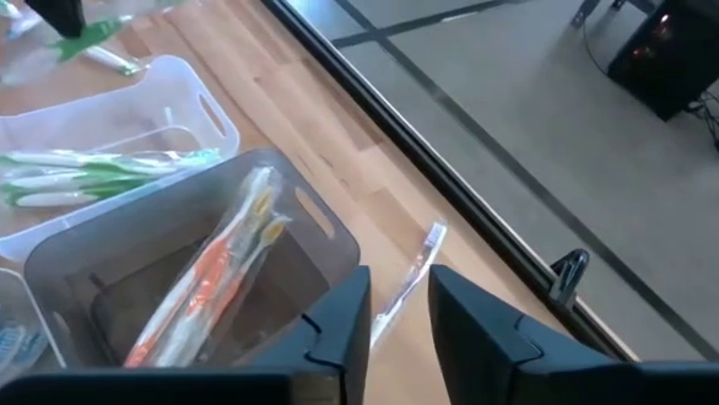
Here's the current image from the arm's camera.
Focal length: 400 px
Ignoring sideways offset, the loose brush seen at (407, 285) is ahead of the fingertips along the approach axis by 24.8 centimetres.
